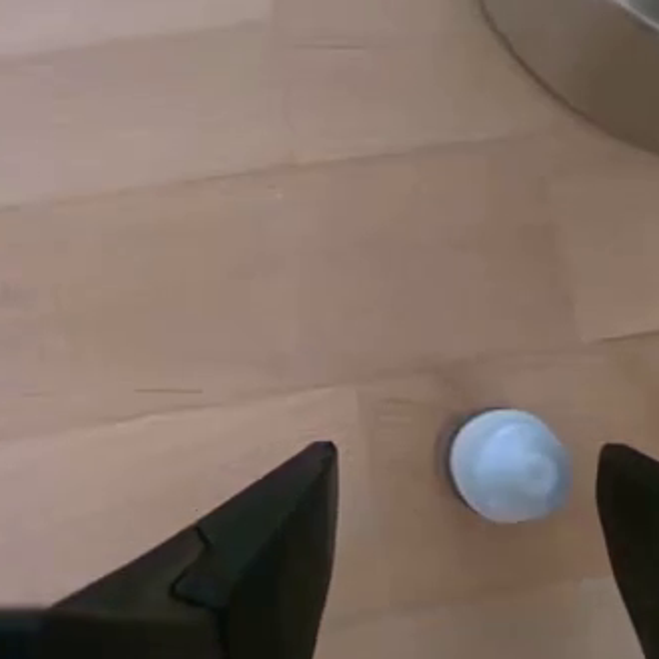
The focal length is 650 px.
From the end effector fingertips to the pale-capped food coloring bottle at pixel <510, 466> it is 0.8 cm.
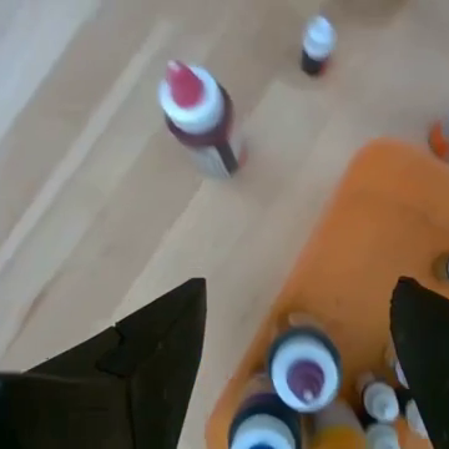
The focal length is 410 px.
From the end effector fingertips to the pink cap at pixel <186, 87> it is 11.1 cm.
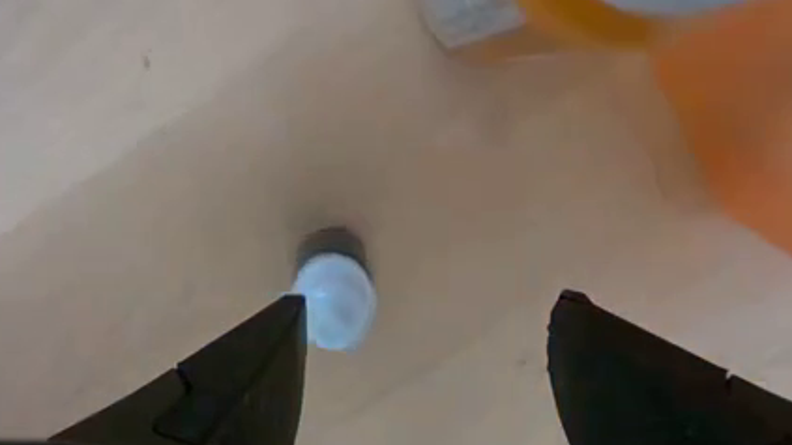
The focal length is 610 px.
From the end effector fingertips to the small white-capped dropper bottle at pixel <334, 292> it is 2.9 cm.
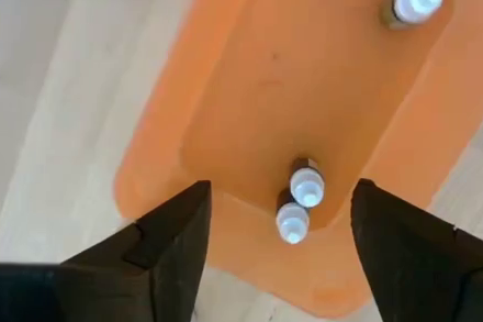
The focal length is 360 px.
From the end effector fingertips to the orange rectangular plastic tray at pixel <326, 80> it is 11.7 cm.
